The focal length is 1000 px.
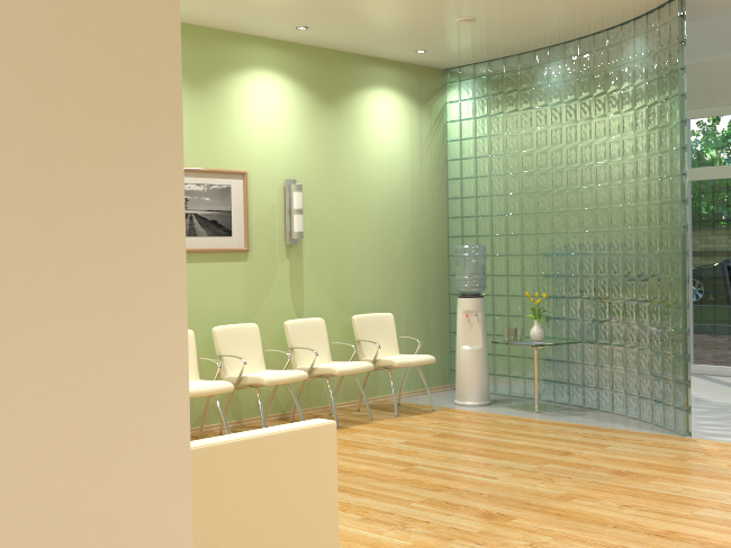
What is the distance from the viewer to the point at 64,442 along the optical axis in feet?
9.49

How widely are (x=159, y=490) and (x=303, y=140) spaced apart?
619cm

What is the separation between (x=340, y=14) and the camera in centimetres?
791

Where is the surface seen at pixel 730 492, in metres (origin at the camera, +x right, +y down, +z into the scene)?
(2.15, 1.29, 5.87)

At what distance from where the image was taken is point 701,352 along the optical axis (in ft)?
37.2

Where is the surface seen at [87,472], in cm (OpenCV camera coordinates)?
(-82, 58, 295)

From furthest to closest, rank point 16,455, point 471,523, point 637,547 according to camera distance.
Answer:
point 471,523 > point 637,547 > point 16,455

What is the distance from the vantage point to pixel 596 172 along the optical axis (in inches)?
348

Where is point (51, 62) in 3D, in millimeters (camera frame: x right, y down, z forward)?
(-901, -606, 2863)

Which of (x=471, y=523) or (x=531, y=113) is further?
(x=531, y=113)

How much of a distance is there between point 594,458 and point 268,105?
4105 millimetres

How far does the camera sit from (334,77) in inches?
366

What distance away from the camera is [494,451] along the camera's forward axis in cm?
719

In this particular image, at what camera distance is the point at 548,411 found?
895cm

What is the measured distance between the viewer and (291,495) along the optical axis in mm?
4070

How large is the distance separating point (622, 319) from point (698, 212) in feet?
10.9

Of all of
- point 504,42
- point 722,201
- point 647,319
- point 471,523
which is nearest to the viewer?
point 471,523

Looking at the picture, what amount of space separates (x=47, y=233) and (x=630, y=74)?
6522 millimetres

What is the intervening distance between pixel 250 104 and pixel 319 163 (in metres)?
0.93

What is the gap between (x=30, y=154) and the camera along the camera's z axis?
2.82m

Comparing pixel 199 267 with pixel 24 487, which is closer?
pixel 24 487

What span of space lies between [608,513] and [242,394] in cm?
390

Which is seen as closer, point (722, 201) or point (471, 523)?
point (471, 523)
